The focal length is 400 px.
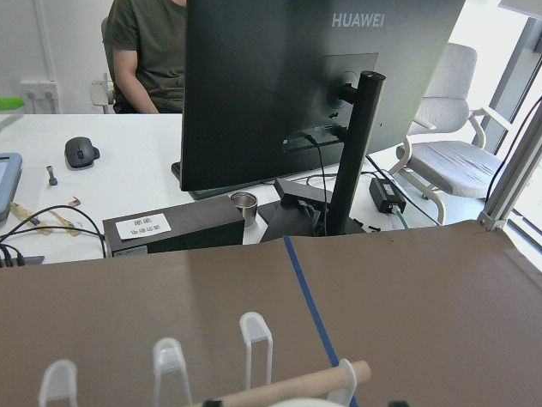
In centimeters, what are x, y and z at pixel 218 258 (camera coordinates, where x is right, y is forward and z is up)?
(-7.5, 56.7, -7.9)

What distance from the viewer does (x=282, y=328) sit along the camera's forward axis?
0.49 metres

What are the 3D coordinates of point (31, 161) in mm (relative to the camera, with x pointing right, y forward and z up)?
(-535, 884, 93)

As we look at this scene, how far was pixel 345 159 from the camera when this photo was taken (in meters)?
0.66

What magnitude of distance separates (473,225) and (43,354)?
673 millimetres

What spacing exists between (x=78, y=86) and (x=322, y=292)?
83.55 inches

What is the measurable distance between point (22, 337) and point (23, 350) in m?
0.02

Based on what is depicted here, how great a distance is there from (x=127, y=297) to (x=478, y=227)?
58.4 centimetres

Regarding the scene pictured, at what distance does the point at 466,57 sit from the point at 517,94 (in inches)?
21.46

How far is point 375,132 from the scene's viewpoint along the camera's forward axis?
78.5 centimetres

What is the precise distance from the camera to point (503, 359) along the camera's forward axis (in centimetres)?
49.0

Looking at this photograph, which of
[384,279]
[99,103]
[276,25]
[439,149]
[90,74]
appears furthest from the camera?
[90,74]

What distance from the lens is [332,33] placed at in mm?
581

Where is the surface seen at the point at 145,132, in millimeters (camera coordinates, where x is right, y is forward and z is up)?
(-333, 1051, 188)

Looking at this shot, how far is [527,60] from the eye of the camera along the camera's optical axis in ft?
6.68

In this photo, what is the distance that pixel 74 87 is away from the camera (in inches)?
85.22

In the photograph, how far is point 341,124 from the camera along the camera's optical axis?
711 mm

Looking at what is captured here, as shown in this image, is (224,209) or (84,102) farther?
(84,102)

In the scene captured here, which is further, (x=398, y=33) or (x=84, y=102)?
(x=84, y=102)

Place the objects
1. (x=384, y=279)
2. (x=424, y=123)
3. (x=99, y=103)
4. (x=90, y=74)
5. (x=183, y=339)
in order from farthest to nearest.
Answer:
1. (x=90, y=74)
2. (x=424, y=123)
3. (x=99, y=103)
4. (x=384, y=279)
5. (x=183, y=339)

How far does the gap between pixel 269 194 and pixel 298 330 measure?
442mm

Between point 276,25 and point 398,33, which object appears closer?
point 276,25

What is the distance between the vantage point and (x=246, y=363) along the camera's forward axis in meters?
0.44
